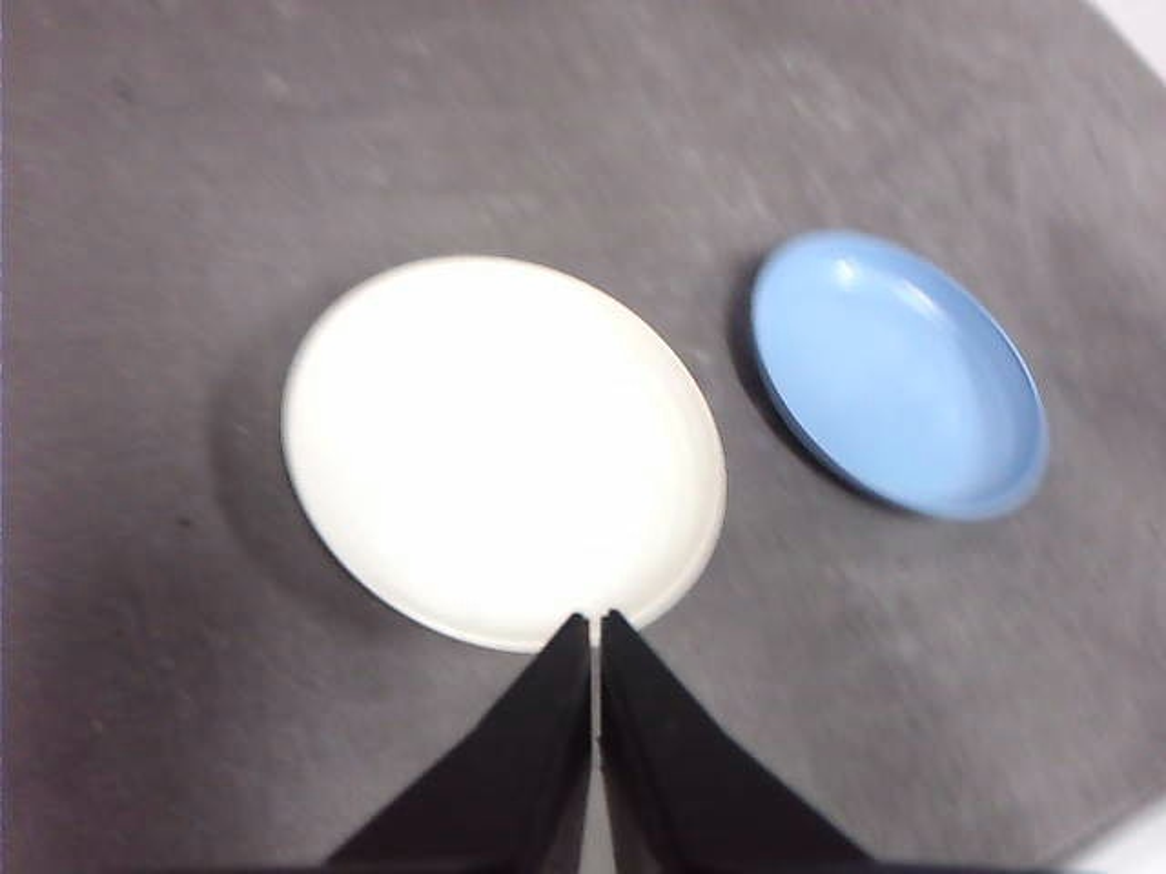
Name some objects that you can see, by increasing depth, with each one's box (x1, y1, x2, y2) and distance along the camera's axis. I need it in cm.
white plate: [282, 257, 725, 652]; 39.4 cm
blue plate: [751, 231, 1048, 519]; 51.8 cm

